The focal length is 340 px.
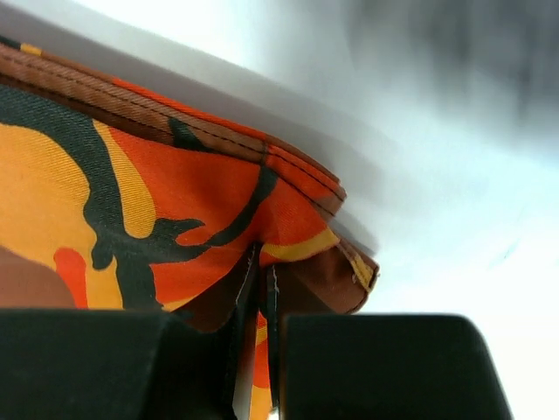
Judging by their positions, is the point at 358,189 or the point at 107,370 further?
the point at 358,189

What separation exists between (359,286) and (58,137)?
124 millimetres

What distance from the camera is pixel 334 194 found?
12.7cm

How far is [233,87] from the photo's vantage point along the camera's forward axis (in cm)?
11.9

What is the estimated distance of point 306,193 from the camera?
123 millimetres

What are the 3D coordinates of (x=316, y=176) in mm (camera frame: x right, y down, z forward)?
(13, -14, 121)

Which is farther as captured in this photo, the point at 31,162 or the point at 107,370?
the point at 31,162

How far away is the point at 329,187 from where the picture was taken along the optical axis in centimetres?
12.4

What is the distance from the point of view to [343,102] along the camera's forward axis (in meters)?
0.118

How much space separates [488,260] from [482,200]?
1.36 inches

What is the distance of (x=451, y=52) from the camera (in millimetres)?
105

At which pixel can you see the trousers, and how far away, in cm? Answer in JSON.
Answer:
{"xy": [131, 201], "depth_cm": 11.8}

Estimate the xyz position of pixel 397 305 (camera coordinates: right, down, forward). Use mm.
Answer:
(62, 47, 178)

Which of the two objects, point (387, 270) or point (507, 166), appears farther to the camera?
point (387, 270)

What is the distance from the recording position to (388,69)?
110 millimetres

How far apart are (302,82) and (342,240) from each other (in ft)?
0.210

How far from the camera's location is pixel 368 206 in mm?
143

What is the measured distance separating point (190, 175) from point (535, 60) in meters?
0.114
